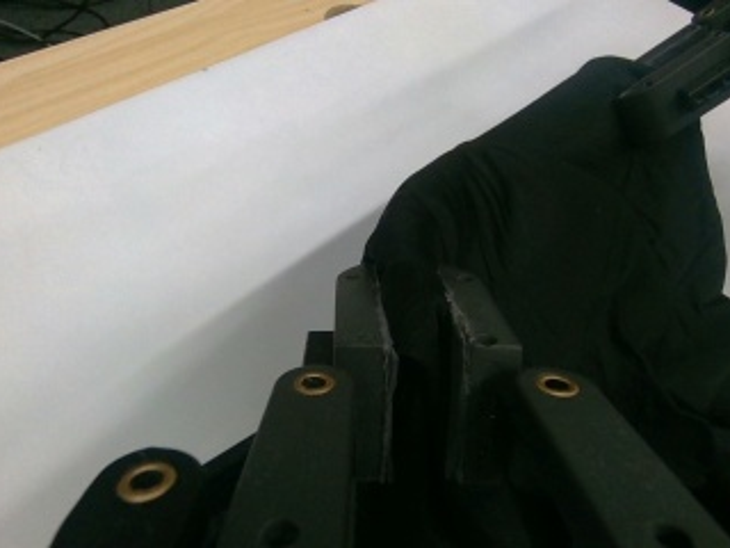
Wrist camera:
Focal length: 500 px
[request] Which is more close to camera, the surface at (710, 115) or the surface at (229, 238)?
[reply] The surface at (229, 238) is closest.
[request] How far are the surface at (710, 115) and the surface at (434, 453) from each other, in cm? A rough figure will do.
[reply] Looks like 37 centimeters.
[request] how far behind the surface at (646, 81), depth-wise, is the surface at (101, 192), in cm? A rough figure will do.
[reply] Something like 4 centimeters.
[request] Say which is nearer to the lens: the surface at (434, 453) or the surface at (226, 284).
[reply] The surface at (434, 453) is nearer.
[request] Find out if the surface at (598, 172) is farther than 29 centimeters from the camera
(yes/no)
[reply] No.
[request] Taking depth into account, what's the distance between the surface at (229, 238) and the surface at (646, 81), in cm? A rough figure will do.
[reply] Around 18 centimeters.
